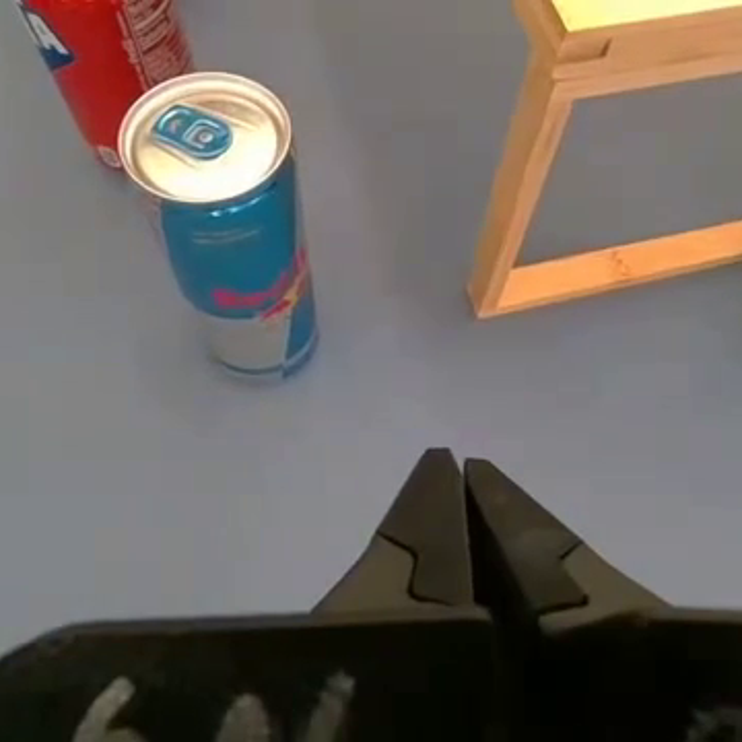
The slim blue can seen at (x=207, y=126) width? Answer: 44mm
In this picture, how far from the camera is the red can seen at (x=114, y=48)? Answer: 284mm
